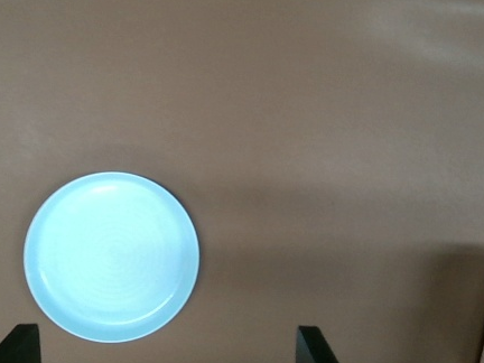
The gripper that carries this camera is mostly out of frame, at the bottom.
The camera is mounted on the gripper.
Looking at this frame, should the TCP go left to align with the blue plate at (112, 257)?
Yes.
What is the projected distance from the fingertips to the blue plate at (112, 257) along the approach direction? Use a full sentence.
The axial distance from the jaws to the blue plate at (112, 257) is 0.314 m.
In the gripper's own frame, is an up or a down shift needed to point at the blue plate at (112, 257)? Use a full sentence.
For pointing at the blue plate at (112, 257), the required vertical shift in the gripper's frame is down.
